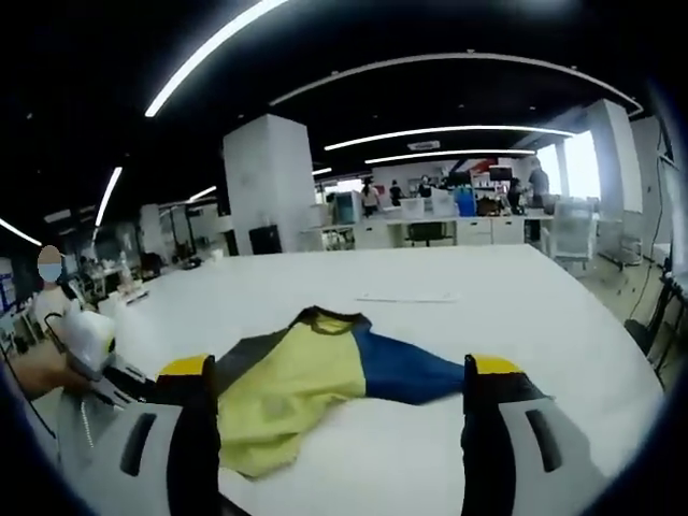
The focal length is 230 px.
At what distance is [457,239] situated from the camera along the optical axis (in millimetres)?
2164

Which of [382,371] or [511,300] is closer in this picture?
[382,371]

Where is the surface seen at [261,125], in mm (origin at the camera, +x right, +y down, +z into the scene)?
(-1111, -1900, 2708)

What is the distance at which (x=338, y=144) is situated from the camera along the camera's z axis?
496.3cm

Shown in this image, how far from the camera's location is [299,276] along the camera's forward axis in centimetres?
93.3

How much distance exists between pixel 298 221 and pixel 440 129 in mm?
3782

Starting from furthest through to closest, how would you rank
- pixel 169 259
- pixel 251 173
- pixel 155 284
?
pixel 169 259, pixel 251 173, pixel 155 284

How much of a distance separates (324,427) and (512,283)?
25.02 inches

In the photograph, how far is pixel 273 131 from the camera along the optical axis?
2.77 metres

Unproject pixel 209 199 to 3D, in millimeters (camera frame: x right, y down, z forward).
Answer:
(-4205, -1904, 6299)

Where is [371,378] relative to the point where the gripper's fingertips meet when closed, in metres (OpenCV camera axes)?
(0.036, 0.127, 0.180)

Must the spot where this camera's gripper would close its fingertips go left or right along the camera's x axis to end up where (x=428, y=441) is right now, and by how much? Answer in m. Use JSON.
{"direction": "right", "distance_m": 0.096}

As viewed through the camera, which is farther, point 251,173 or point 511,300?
point 251,173

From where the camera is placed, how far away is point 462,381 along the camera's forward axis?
0.854ft

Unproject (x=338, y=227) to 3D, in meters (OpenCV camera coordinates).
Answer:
(-0.020, -0.368, 2.679)

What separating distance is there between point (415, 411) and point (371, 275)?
60.4cm

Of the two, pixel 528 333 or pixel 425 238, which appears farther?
pixel 425 238

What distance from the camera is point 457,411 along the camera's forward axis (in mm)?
224

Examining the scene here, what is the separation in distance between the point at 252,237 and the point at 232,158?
138.6 cm

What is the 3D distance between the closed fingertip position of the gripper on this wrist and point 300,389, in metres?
0.21

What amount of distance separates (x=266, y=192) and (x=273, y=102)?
135.8 centimetres

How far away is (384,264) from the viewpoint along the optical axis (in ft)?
3.07

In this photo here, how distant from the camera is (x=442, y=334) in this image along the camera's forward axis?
409 millimetres

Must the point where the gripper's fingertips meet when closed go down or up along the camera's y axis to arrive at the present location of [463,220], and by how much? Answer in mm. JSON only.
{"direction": "up", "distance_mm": 445}

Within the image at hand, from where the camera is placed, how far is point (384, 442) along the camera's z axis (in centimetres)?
20.7

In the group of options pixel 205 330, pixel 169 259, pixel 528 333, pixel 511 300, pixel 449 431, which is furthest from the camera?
pixel 169 259

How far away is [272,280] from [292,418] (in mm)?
759
